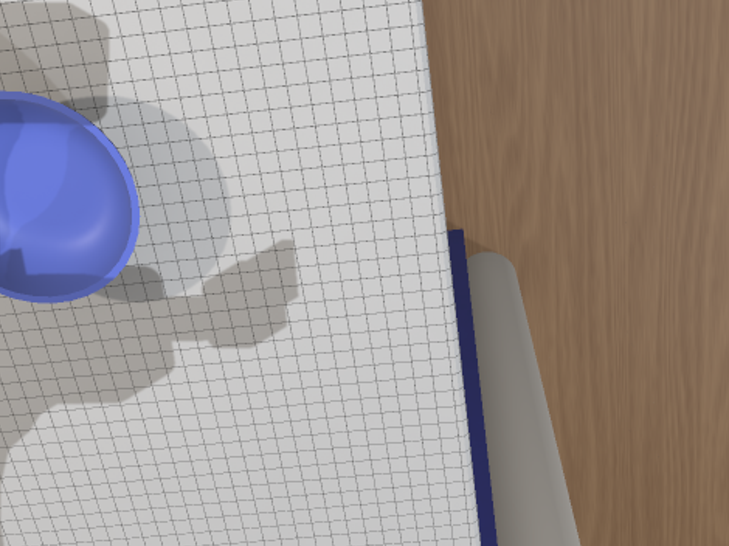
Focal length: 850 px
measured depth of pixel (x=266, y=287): 14.5 in.
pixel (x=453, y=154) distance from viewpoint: 46.9 in.
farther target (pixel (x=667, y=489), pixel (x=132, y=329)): Pixel (x=667, y=489).
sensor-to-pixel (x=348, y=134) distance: 13.4 in.
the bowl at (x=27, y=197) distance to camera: 14.0 in.
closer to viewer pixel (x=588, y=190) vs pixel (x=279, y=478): Pixel (x=279, y=478).
